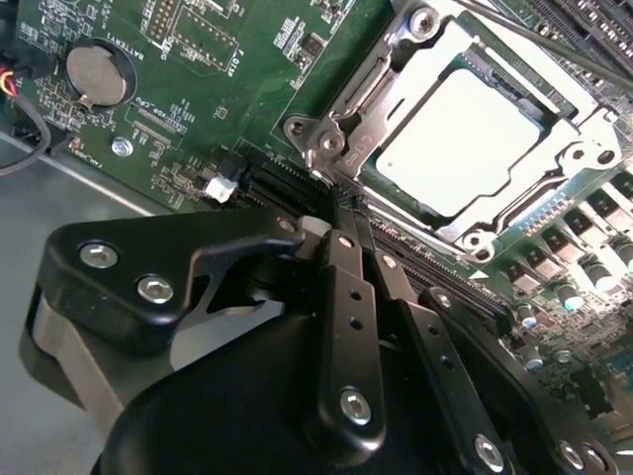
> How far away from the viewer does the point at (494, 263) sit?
around 0.169 metres
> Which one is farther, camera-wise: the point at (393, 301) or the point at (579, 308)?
the point at (579, 308)
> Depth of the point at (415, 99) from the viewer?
around 0.125 metres
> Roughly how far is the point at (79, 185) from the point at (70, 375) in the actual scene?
around 0.106 metres
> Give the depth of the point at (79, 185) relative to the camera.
around 0.153 metres
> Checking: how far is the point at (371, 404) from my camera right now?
around 0.064 metres
